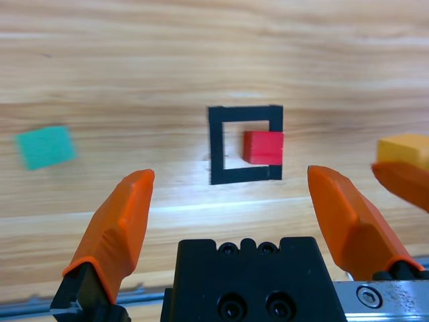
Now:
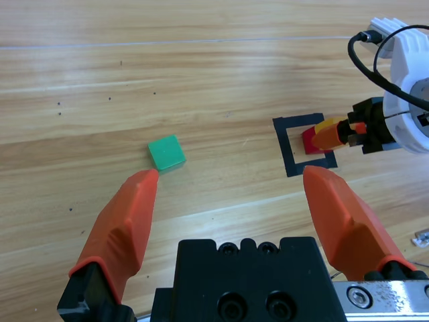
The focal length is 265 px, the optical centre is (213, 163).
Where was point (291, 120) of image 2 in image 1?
[234, 111]
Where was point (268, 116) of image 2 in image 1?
[203, 103]
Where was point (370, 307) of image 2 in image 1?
on the gripper
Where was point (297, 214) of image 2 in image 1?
[212, 227]
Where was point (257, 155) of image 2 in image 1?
[176, 154]
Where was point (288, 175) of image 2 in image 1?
[212, 182]
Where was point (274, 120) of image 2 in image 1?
[210, 109]
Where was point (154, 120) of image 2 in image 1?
[44, 94]
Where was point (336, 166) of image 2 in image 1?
[280, 178]
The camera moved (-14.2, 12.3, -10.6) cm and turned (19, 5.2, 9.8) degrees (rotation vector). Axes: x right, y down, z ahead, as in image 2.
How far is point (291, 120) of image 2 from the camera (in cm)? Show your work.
Same point in image 1: (234, 111)
Lens distortion: small
Corrected for the turn = (234, 111) rotated by (-19, -5.2, -9.8) degrees = (208, 199)
Parallax in x = 208 - 291 = -83 px
Pixels from centre = 208 - 213 = -5 px
Depth = (focal length * move right - pixels from centre * move ahead) / parallax = (265 * (-14.2) - (-5) * (-10.6)) / (-83) = (-3763 - 53) / (-83) = -3816 / (-83) = 46.0 cm
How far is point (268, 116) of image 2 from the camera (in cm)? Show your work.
Same point in image 1: (203, 103)
Lens distortion: small
Corrected for the turn = (203, 103) rotated by (-19, -5.2, -9.8) degrees = (177, 196)
Parallax in x = 177 - 268 = -91 px
Pixels from centre = 177 - 213 = -36 px
Depth = (focal length * move right - pixels from centre * move ahead) / parallax = (265 * (-14.2) - (-36) * (-10.6)) / (-91) = (-3763 - 381.6) / (-91) = -4144.6 / (-91) = 45.5 cm
